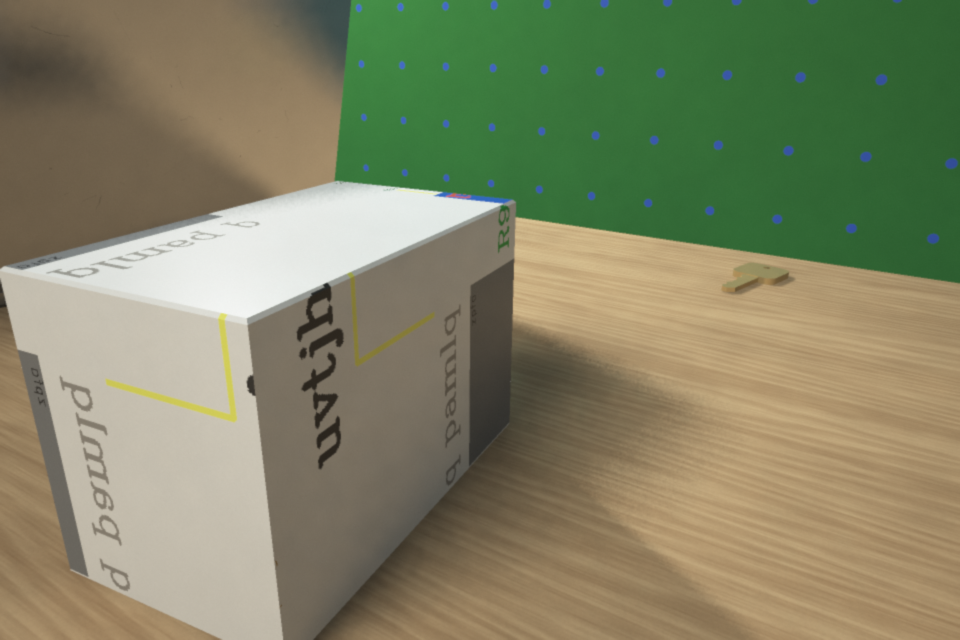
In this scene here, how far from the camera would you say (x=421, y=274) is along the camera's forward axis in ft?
0.54

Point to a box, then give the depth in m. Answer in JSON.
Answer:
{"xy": [266, 394], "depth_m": 0.123}

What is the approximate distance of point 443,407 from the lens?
0.19 m

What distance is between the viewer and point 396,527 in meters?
0.17

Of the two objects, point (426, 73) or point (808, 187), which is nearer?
point (808, 187)

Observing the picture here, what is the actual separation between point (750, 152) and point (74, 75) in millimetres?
464

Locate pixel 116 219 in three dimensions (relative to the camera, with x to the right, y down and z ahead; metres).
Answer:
(-0.181, -0.050, 0.356)

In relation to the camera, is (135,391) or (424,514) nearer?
(135,391)

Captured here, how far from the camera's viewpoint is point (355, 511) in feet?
0.51

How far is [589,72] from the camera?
0.61m

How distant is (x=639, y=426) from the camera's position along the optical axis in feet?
0.78

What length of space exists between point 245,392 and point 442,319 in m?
0.07

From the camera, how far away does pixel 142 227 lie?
368 mm

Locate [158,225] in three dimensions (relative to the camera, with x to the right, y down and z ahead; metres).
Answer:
(-0.169, -0.050, 0.374)

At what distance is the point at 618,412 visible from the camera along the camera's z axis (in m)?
0.25

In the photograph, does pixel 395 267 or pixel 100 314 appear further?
pixel 395 267

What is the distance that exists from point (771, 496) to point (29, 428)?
23.0 centimetres

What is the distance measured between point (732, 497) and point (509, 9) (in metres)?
0.55
